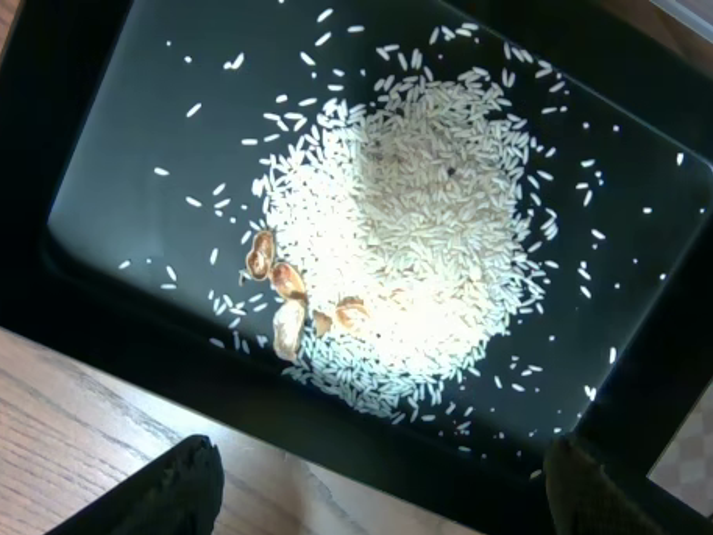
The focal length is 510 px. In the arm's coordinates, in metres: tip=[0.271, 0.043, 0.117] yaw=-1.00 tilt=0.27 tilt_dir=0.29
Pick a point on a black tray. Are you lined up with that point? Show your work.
Black tray: at (690, 262)
Going straight down, the gripper lands at: (355, 305)
Offset right in the picture ≈ 0.146 m
Offset up in the picture ≈ 0.019 m
Picture right, in the arm's axes = (cos(yaw), sin(yaw)) = (cos(-1.00), sin(-1.00)) = (0.540, -0.841)
Picture up, in the arm's axes = (-sin(yaw), cos(yaw)) = (0.841, 0.540)
Move = offset right * picture right + offset up * picture up = 0.146 * (0.540, -0.841) + 0.019 * (0.841, 0.540) = (0.095, -0.113) m
New position = tip + move = (0.271, 0.043) + (0.095, -0.113) = (0.366, -0.070) m
Distance to move = sqrt(0.095^2 + (-0.113)^2) = 0.148 m
Lined up (within 0.02 m)? 0.148 >= 0.02, so no
